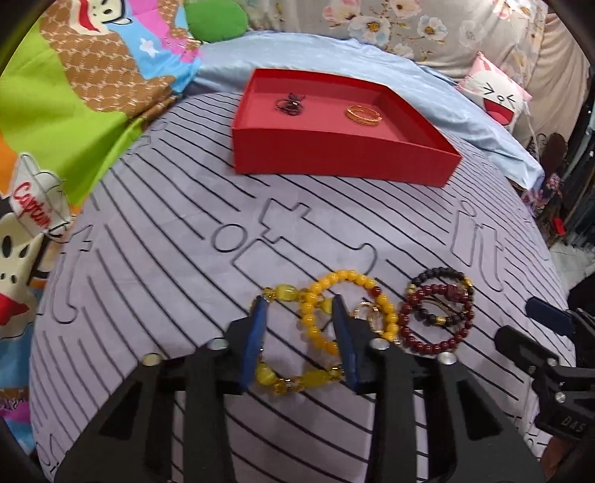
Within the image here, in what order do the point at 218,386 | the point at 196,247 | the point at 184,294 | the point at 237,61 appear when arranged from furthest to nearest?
the point at 237,61 > the point at 196,247 > the point at 184,294 > the point at 218,386

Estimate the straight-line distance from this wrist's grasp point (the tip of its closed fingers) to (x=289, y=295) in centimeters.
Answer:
1.1

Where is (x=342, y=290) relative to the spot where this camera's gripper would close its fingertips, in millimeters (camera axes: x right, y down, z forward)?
(30, -2, 18)

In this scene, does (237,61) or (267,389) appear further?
(237,61)

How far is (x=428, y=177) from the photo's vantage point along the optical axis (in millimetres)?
216

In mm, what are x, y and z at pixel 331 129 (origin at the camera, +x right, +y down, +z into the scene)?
(44, -147, 272)

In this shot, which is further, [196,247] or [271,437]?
[196,247]

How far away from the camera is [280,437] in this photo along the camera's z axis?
9.2 centimetres

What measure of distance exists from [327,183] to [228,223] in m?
0.098

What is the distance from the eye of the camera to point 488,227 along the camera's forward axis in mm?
208

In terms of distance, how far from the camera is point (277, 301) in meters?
0.140

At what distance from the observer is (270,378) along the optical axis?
0.108m

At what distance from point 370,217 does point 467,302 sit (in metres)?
0.110

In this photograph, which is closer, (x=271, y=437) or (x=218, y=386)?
(x=218, y=386)

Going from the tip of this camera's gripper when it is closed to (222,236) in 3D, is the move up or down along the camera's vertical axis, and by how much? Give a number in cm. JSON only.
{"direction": "up", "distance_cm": 3.9}

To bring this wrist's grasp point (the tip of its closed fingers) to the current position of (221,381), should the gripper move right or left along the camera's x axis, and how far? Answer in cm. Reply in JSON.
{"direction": "left", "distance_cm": 2.4}

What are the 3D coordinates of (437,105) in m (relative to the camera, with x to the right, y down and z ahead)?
(0.340, -0.332, 0.406)

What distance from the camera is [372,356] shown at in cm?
7.1

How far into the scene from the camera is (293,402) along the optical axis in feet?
0.347

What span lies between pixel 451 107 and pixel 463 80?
72.1cm

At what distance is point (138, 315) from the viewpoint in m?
0.119

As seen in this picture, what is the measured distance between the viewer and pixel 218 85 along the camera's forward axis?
383mm

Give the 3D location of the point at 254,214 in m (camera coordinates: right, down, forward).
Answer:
(-0.034, -0.022, 0.177)

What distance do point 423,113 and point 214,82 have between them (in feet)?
1.548

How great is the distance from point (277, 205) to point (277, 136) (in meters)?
0.057

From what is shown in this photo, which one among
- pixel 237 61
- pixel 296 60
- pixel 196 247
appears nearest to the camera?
pixel 196 247

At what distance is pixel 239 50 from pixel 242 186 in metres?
0.572
